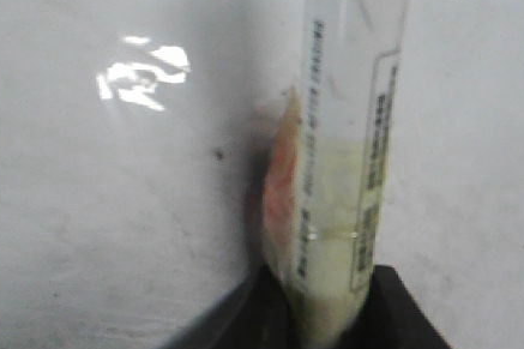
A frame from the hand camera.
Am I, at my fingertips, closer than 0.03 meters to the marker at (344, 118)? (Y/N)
N
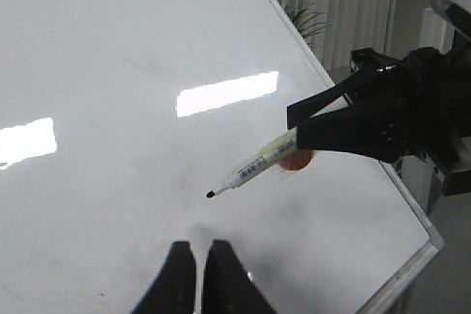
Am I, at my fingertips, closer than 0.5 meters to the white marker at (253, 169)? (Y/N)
Y
